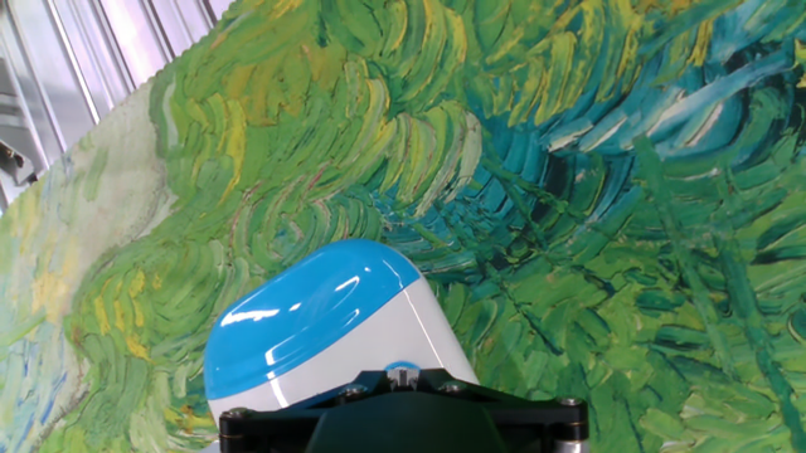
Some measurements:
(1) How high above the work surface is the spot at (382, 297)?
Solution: Roughly 20 mm
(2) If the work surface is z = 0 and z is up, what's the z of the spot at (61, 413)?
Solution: Roughly 0 mm
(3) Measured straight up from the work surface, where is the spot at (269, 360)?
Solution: Roughly 25 mm
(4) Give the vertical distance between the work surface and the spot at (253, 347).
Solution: Roughly 23 mm
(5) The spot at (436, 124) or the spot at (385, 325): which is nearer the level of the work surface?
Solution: The spot at (436, 124)
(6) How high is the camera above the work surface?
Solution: Roughly 283 mm
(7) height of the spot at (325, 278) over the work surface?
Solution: Roughly 19 mm
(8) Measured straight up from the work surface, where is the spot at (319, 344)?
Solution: Roughly 24 mm
